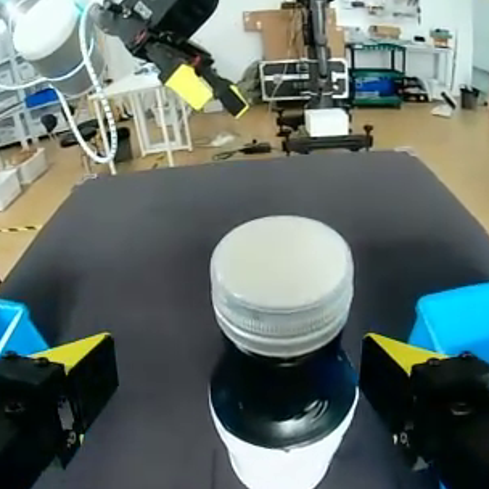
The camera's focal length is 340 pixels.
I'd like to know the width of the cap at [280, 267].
1.5 in

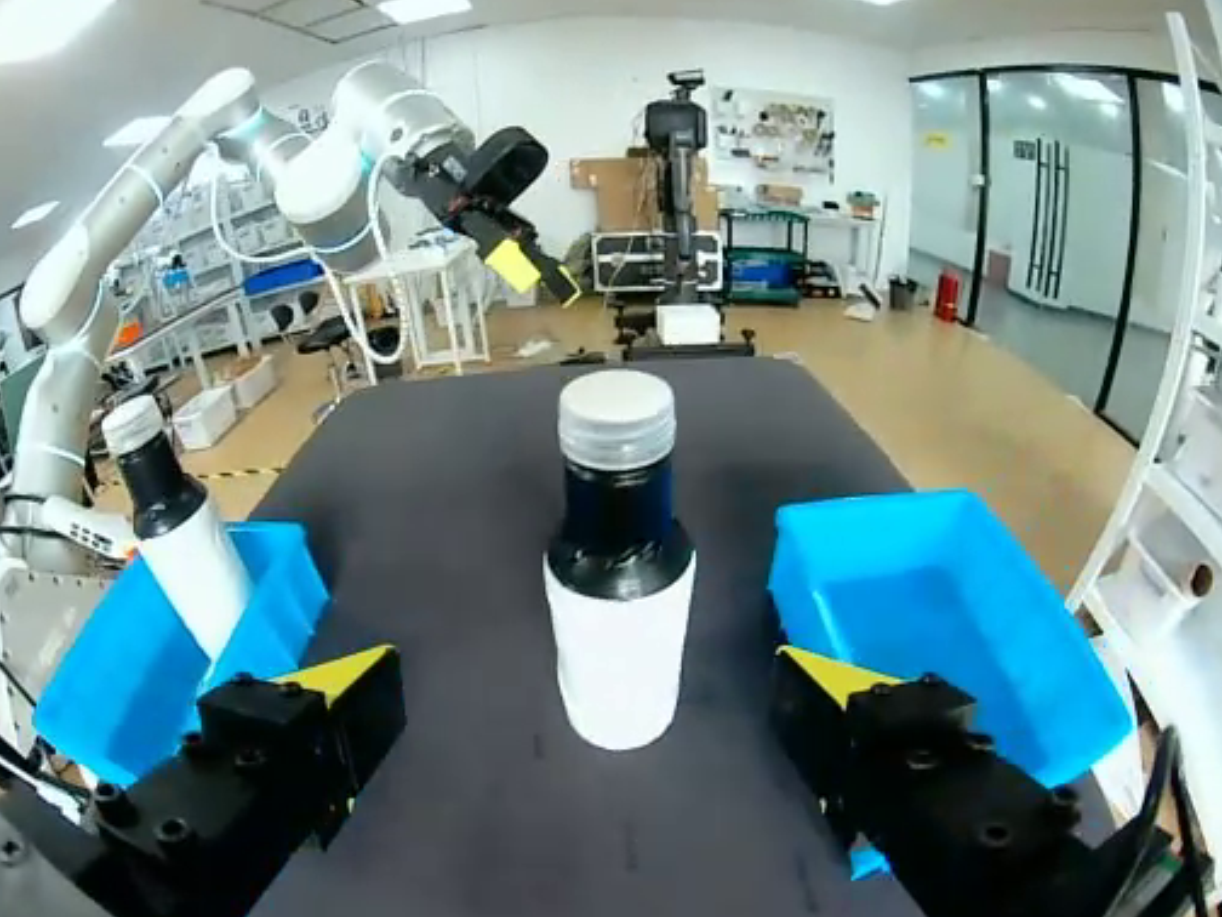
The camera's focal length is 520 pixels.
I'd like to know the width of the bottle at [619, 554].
2.3 in

